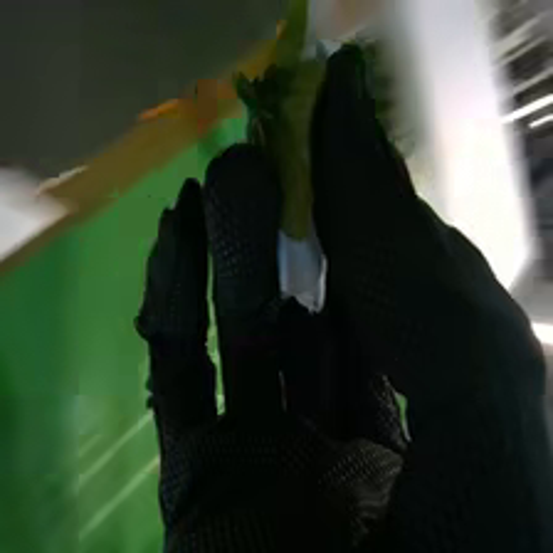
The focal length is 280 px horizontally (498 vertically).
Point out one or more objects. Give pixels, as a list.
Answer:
- green stem [297, 141]

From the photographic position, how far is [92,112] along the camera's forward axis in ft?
0.745

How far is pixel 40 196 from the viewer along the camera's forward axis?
0.270 m

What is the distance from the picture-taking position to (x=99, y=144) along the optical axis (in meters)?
0.269
